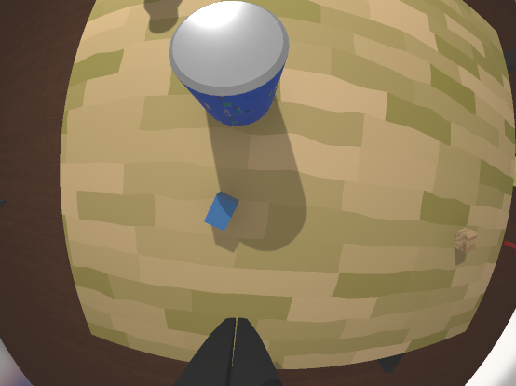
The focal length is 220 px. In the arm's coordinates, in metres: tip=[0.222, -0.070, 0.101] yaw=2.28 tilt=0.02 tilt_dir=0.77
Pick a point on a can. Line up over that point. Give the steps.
Can: pixel (231, 59)
Going straight down, the gripper lands at: (244, 239)
Error right in the image ≈ -0.001 m
Error up in the image ≈ 0.142 m
Image right, in the arm's axes = (cos(yaw), sin(yaw)) = (cos(2.28), sin(2.28)) = (-0.651, 0.759)
Image up, in the arm's axes = (-sin(yaw), cos(yaw)) = (-0.759, -0.651)
Move = error right × image right + error up × image up = -0.001 × (-0.651, 0.759) + 0.142 × (-0.759, -0.651) = (-0.107, -0.093) m
Target = tip + move = (0.222, -0.070) + (-0.107, -0.093) = (0.115, -0.163) m
Distance to move = √((-0.107)² + (-0.093)²) = 0.142 m
Lined up already (within 0.02 m)? 0.142 ≥ 0.02, so no
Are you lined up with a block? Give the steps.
Block: pixel (222, 210)
Going straight down, the gripper lands at: (244, 239)
Error right in the image ≈ -0.020 m
Error up in the image ≈ 0.038 m
Image right, in the arm's axes = (cos(yaw), sin(yaw)) = (cos(2.28), sin(2.28)) = (-0.651, 0.759)
Image up, in the arm's axes = (-sin(yaw), cos(yaw)) = (-0.759, -0.651)
Move = error right × image right + error up × image up = -0.020 × (-0.651, 0.759) + 0.038 × (-0.759, -0.651) = (-0.016, -0.040) m
Target = tip + move = (0.222, -0.070) + (-0.016, -0.040) = (0.206, -0.110) m
Distance to move = √((-0.016)² + (-0.040)²) = 0.043 m
Lined up (within 0.02 m)? 0.043 ≥ 0.02, so no
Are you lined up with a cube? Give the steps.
Cube: pixel (466, 240)
Going straight down, the gripper lands at: (244, 239)
Error right in the image ≈ 0.331 m
Error up in the image ≈ -0.015 m
Image right, in the arm's axes = (cos(yaw), sin(yaw)) = (cos(2.28), sin(2.28)) = (-0.651, 0.759)
Image up, in the arm's axes = (-sin(yaw), cos(yaw)) = (-0.759, -0.651)
Move = error right × image right + error up × image up = 0.331 × (-0.651, 0.759) + (-0.015) × (-0.759, -0.651) = (-0.204, 0.261) m
Target = tip + move = (0.222, -0.070) + (-0.204, 0.261) = (0.018, 0.191) m
Distance to move = √((-0.204)² + 0.261²) = 0.331 m
Lined up (within 0.02 m)? 0.331 ≥ 0.02, so no
